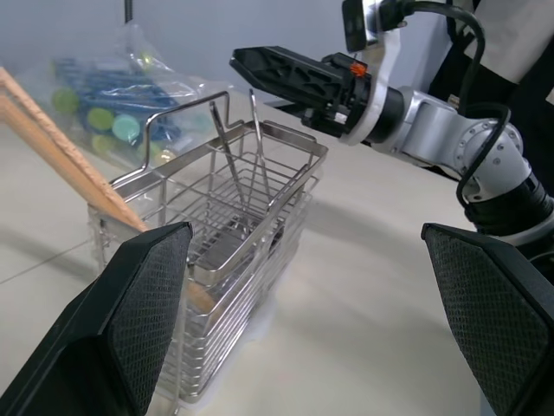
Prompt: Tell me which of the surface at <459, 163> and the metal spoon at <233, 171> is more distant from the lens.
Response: The metal spoon at <233, 171>, by depth.

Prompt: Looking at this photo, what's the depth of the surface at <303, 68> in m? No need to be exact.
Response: About 0.22 m.

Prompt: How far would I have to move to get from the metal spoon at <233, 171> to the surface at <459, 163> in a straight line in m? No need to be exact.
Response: Estimated: 0.19 m.

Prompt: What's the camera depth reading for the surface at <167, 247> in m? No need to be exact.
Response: Approximately 0.08 m.

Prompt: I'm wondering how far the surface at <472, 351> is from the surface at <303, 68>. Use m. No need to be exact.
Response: Close to 0.20 m.

